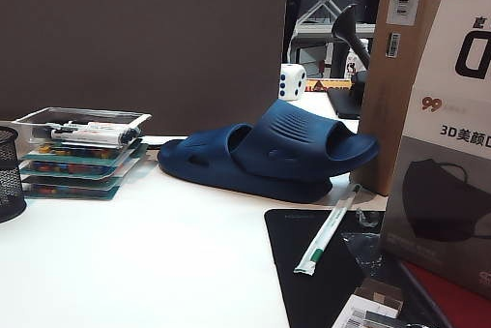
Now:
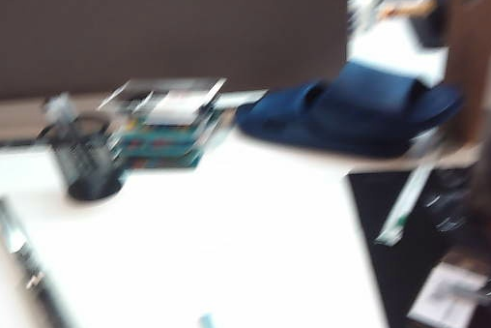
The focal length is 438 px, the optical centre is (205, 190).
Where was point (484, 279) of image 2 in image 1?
[396, 311]
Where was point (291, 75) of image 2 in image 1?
[219, 121]
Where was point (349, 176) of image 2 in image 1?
[271, 211]
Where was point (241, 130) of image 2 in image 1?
[162, 169]
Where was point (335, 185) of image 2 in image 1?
[255, 223]
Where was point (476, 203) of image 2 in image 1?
[390, 240]
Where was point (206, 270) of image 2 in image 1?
[106, 297]
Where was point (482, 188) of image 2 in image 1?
[396, 223]
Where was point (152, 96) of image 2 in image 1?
[71, 123]
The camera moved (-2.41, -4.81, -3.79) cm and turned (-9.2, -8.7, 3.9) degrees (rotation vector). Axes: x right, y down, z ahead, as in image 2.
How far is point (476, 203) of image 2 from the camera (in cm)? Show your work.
Same point in image 1: (390, 240)
Lens distortion: small
Without the rotation = (390, 240) rotated by (9.2, 8.7, -3.9) degrees = (475, 154)
Shift in y = 154 − 203 = -49 px
Pixels from centre = 154 − 190 = -36 px
Depth = (focal length × move down − pixels from centre × move ahead) / shift = (438 × (-4.81) − (-36) × (-3.79)) / (-49) = (-2106.78 − 136.44) / (-49) = -2243.22 / (-49) = 45.8 cm
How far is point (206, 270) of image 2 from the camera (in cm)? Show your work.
Same point in image 1: (106, 297)
Lens distortion: small
Without the rotation = (106, 297) rotated by (9.2, 8.7, -3.9) degrees = (181, 227)
Shift in y = 227 − 270 = -43 px
Pixels from centre = 227 − 190 = 37 px
Depth = (focal length × move down − pixels from centre × move ahead) / shift = (438 × (-4.81) − 37 × (-3.79)) / (-43) = (-2106.78 − (-140.23)) / (-43) = -1966.55 / (-43) = 45.7 cm
